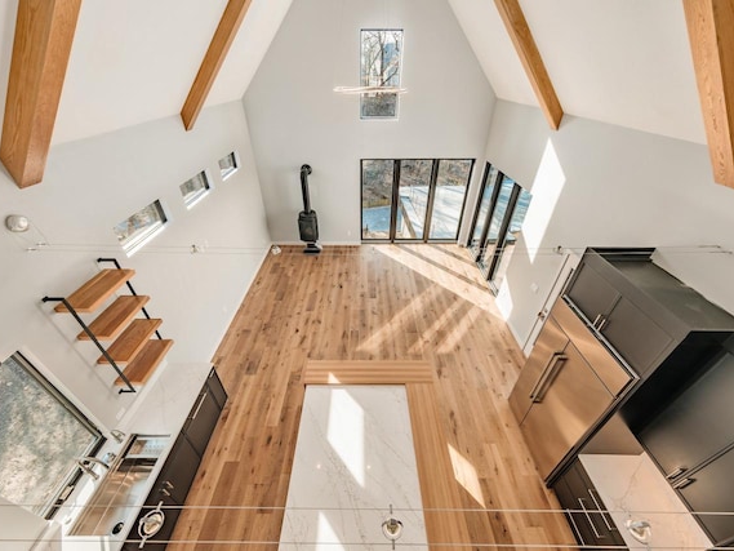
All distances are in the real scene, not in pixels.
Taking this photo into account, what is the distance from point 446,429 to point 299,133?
5102 mm

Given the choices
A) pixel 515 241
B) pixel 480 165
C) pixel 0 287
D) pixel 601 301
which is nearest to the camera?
pixel 0 287

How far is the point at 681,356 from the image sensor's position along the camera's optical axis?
193cm

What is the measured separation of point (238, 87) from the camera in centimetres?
465

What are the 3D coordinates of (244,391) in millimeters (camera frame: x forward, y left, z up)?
(3791, 1523, -1431)

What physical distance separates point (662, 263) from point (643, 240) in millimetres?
238

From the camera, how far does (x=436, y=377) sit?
405 cm

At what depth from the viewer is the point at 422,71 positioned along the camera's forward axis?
5068mm

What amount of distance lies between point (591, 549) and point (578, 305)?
75.0 inches

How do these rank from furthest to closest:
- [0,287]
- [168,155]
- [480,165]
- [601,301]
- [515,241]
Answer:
1. [480,165]
2. [515,241]
3. [168,155]
4. [601,301]
5. [0,287]

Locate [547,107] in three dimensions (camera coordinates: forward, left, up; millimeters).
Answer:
(3436, -1919, 1796)

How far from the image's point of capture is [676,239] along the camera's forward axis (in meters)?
2.31

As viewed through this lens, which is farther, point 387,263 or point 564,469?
point 387,263

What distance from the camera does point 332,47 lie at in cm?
484

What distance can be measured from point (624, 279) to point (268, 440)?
348 cm

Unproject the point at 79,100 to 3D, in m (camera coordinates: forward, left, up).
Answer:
(1.99, 1.92, 1.17)

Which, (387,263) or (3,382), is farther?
(387,263)

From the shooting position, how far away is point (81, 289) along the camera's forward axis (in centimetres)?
219

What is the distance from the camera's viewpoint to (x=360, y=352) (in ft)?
14.1

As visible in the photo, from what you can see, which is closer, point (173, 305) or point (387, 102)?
point (173, 305)

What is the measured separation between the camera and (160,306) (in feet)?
10.3

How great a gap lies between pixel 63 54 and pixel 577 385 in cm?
387

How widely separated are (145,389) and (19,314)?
138cm
